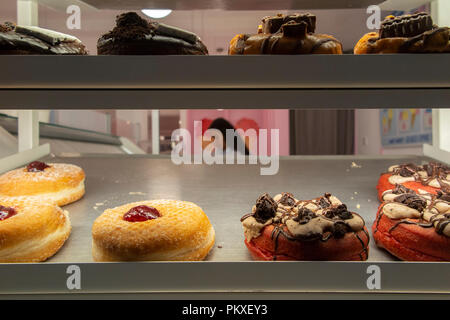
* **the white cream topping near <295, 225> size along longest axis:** 8.9 cm.
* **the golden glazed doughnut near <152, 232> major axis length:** 9.2 cm.
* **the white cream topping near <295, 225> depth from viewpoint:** 29.3 cm.
